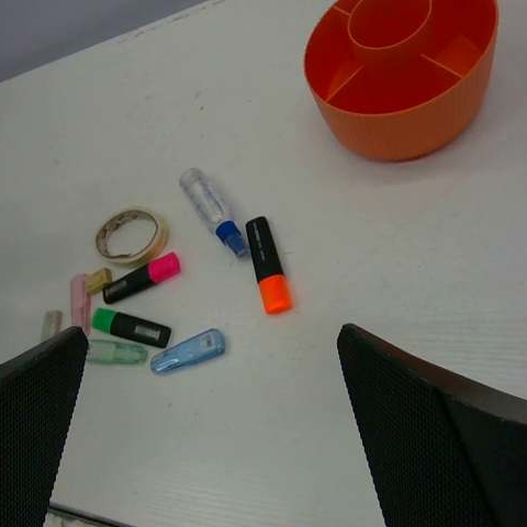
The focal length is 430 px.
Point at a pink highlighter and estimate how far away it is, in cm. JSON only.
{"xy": [159, 269], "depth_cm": 48.4}
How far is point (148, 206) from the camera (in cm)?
54.9
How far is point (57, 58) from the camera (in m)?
0.839
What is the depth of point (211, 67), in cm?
58.7
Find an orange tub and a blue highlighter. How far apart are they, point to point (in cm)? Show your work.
Orange tub: at (399, 68), depth ≈ 35.0 cm
Blue highlighter: at (205, 346), depth ≈ 42.6 cm
Difference across the image ≈ 28.8 cm
Depth difference = 42.6 − 35.0 = 7.6 cm
Straight-line distance = √(difference across the image² + depth difference²) = √(28.8² + 7.6²) = 29.8 cm
